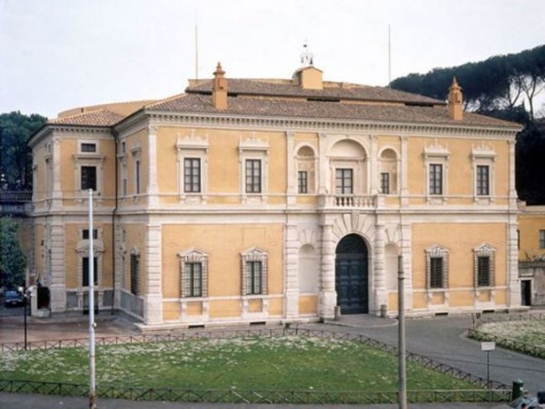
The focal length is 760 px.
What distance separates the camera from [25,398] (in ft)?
77.9

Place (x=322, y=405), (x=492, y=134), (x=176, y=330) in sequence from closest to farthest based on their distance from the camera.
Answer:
(x=322, y=405) → (x=176, y=330) → (x=492, y=134)

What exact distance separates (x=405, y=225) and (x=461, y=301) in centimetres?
571

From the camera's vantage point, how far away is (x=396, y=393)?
24.3 metres

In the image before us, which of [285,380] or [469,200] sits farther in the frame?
[469,200]

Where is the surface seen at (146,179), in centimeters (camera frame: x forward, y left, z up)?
(3828, 630, 125)

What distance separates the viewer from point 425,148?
43.3m

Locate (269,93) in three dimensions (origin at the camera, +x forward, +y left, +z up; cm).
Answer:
(4334, 18, 631)

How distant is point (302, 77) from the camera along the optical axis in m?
47.3

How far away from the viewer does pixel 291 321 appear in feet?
132

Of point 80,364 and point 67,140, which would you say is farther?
point 67,140

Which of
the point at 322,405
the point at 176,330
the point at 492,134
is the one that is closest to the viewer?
the point at 322,405

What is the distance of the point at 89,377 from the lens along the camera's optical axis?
24062 mm

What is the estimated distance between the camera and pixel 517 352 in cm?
3253

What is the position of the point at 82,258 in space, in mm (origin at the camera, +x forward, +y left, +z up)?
(44000, 10956, -3112)

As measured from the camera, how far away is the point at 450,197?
4381 cm

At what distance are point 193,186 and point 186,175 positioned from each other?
0.67 metres

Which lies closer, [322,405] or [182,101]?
[322,405]

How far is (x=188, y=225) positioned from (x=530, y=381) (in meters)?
18.3

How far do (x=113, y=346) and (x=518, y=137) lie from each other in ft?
161

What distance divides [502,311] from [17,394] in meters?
29.9

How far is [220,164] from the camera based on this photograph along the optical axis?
39.2 m

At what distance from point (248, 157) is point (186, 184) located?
11.8 ft
